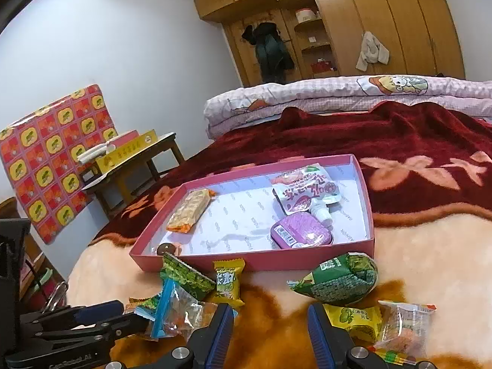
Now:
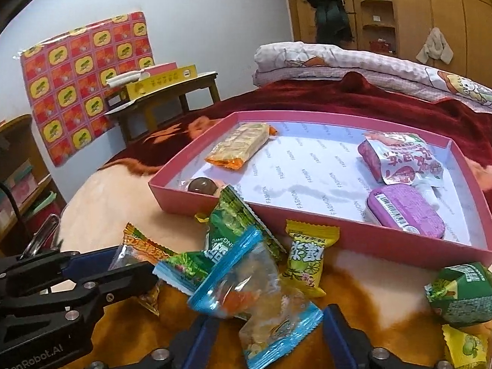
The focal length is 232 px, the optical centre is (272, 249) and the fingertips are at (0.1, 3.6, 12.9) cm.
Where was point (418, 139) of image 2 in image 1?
[315, 168]
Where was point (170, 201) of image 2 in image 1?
[147, 264]
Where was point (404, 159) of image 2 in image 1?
[299, 192]
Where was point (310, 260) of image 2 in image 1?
[227, 283]
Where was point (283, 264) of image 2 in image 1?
[214, 290]
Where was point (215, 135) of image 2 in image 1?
[171, 207]
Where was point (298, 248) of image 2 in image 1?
[219, 277]
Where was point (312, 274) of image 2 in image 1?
[229, 291]
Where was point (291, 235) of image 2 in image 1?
[216, 270]
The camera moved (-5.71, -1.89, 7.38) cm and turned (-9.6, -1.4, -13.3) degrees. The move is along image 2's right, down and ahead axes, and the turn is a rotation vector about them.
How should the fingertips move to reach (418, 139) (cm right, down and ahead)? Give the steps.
Same point in image 1: (315, 168)
Lens distortion: too large to triangulate
Depth by eye ≈ 17.5 cm
Right of the camera ≈ 14.3 cm
Down from the camera ≈ -10.8 cm
Offset = (right, down, depth) - fingertips = (14.3, -10.8, 17.5) - (0.1, 3.6, 12.9) = (14.2, -14.4, 4.6) cm
Between the fingers? no
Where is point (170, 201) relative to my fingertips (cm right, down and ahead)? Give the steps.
Same point in image 1: (147, 264)
Lens distortion: too large to triangulate
Depth by eye ≈ 18.4 cm
Right of the camera ≈ -8.9 cm
Down from the camera ≈ -4.1 cm
Offset = (right, down, depth) - fingertips = (-8.9, -4.1, 18.4) - (0.1, 3.6, 12.9) = (-9.0, -7.7, 5.5) cm
Between the fingers? no
